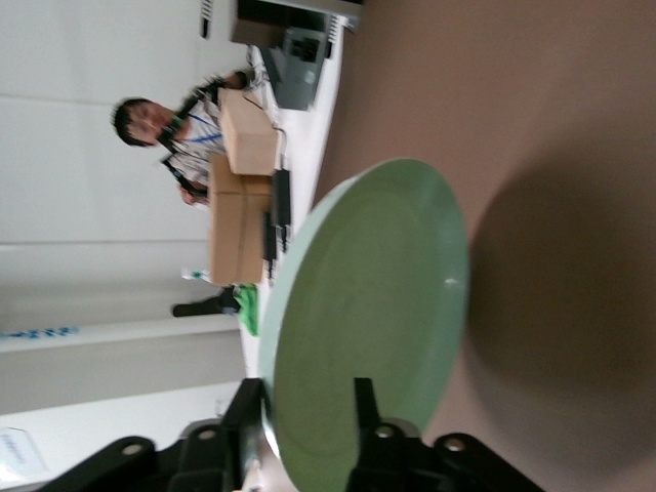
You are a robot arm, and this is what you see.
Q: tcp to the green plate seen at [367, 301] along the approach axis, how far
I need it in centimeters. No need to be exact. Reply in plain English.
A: Along the tool axis, the green plate seen at [367, 301] sits beyond the tool tip by 5 centimetres.
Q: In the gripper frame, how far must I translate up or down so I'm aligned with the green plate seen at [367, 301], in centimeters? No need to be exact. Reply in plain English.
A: In end-effector coordinates, the vertical delta from the gripper's pointing axis to the green plate seen at [367, 301] is 3 centimetres up.
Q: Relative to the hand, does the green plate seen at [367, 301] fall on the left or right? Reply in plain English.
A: The green plate seen at [367, 301] lies to the gripper's right.
